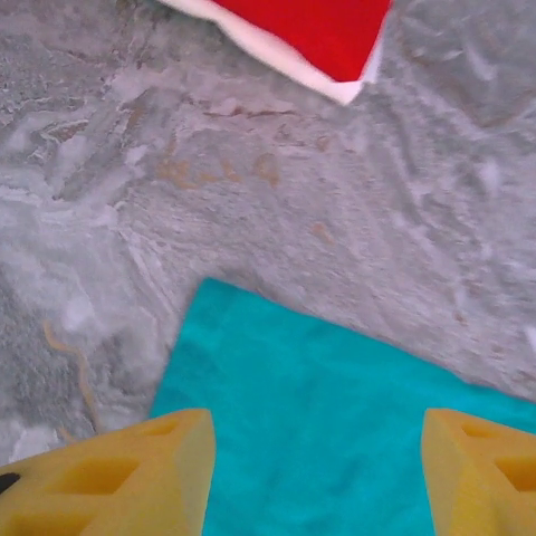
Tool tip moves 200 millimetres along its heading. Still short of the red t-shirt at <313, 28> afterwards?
No.
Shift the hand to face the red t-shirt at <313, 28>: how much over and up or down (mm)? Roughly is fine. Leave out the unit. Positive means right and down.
[-2, -83]
